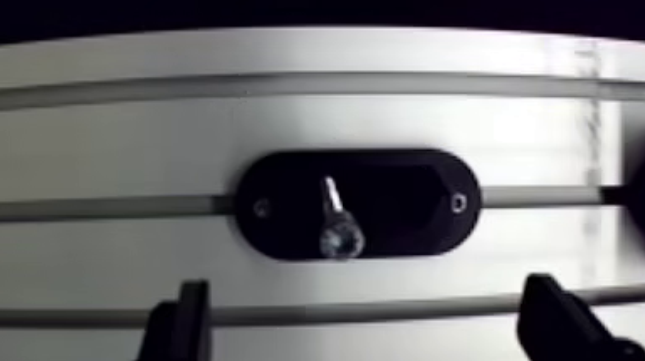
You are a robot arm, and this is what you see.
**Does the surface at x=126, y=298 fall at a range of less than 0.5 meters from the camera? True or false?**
true

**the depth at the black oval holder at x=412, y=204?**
Close to 0.265 meters.

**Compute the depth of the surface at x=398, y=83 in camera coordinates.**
0.277 meters.

